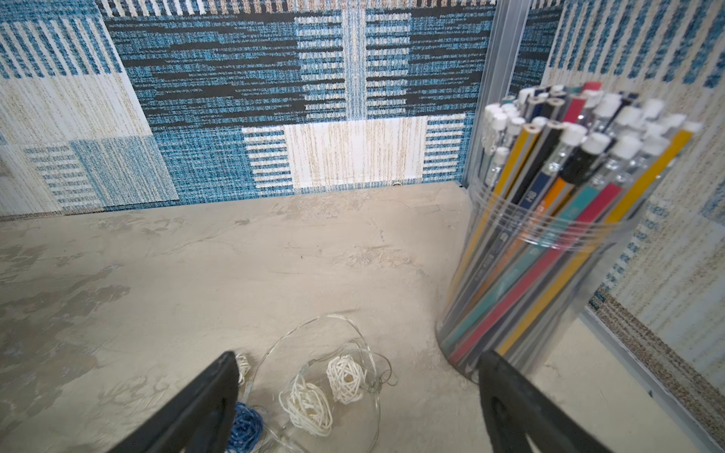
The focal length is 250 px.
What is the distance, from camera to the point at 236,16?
14.32 inches

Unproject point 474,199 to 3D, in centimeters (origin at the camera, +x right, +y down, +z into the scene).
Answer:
(7.2, -1.4, 15.9)

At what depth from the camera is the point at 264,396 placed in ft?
0.67

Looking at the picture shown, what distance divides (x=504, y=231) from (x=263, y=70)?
41.7cm

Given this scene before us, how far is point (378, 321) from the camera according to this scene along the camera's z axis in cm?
25.6

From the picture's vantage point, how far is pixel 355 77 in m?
0.42

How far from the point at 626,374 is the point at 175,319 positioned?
41.3 cm

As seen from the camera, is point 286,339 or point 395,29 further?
point 395,29

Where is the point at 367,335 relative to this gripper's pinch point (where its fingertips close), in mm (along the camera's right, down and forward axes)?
(8, 48, 149)

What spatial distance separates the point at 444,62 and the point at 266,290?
433mm

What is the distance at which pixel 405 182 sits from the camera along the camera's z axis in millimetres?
533

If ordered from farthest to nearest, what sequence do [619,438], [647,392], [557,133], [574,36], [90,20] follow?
[90,20]
[574,36]
[647,392]
[619,438]
[557,133]

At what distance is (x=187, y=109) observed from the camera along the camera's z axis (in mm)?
415

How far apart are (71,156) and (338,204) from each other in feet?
1.48

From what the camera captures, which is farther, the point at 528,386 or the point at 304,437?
the point at 304,437

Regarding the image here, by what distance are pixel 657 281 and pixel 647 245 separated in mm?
32

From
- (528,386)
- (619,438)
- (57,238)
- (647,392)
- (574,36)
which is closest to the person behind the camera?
(528,386)

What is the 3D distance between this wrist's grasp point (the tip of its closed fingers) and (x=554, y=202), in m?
0.11

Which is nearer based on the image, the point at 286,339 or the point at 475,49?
the point at 286,339

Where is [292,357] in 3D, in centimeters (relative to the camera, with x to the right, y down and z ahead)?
(-6.0, 11.1, 22.8)

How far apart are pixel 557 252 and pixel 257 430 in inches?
8.28

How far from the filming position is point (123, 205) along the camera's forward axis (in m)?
0.47

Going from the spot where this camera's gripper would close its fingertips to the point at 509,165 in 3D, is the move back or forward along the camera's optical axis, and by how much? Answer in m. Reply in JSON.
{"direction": "forward", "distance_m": 0.033}

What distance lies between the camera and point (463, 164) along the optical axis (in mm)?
529

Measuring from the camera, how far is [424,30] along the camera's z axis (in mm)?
403

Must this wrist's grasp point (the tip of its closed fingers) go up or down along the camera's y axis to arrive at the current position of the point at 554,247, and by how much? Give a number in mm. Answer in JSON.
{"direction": "up", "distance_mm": 39}

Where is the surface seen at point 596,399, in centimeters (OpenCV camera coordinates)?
(18.4, 12.6, 19.7)
